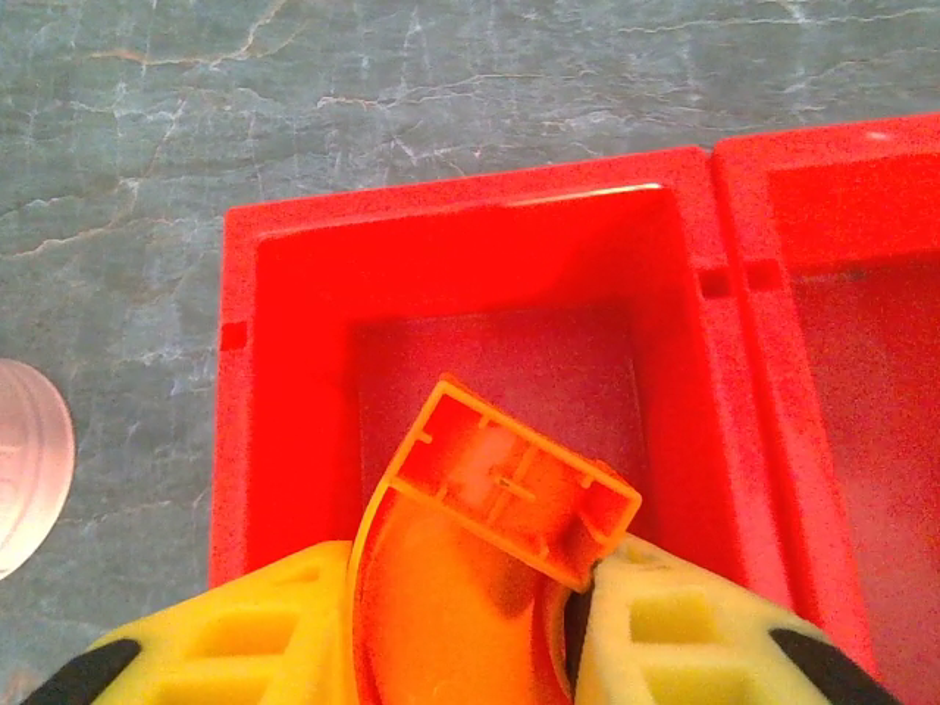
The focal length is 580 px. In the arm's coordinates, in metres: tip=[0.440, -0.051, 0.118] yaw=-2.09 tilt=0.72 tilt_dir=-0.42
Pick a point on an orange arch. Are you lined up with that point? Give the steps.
Orange arch: at (500, 507)
Where the gripper would land if lowered vertically: (470, 567)
Error right in the picture ~ 0.005 m
Error up in the picture ~ 0.010 m
Picture right, in the arm's axes = (cos(yaw), sin(yaw)) = (cos(-2.09), sin(-2.09)) = (-0.496, -0.868)
Picture up, in the arm's axes = (-sin(yaw), cos(yaw)) = (0.868, -0.496)
Move = error right * picture right + error up * picture up = 0.005 * (-0.496, -0.868) + 0.010 * (0.868, -0.496) = (0.006, -0.009) m
Goal = tip + move = (0.440, -0.051) + (0.006, -0.009) = (0.446, -0.060) m
Length of the move = sqrt(0.006**2 + (-0.009)**2) = 0.011 m
Lined up (within 0.02 m)? 0.011 < 0.02, so yes
